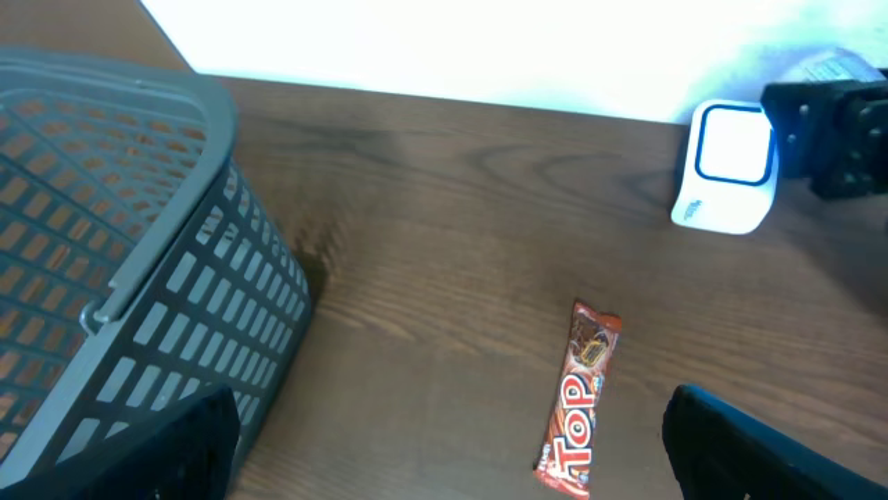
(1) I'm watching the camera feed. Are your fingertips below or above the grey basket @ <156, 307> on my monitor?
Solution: below
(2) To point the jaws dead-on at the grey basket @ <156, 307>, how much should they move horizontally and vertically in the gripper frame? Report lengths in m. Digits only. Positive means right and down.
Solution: [-0.180, 0.082]
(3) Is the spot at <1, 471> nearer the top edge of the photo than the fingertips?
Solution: no
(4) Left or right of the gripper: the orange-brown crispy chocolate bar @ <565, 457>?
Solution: right
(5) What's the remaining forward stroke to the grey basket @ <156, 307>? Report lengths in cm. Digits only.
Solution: 16.3
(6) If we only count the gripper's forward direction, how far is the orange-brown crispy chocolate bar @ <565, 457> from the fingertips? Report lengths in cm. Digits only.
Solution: 22.1
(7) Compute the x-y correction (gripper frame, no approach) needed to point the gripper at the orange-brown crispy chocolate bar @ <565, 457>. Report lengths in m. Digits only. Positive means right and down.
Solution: [0.110, 0.285]
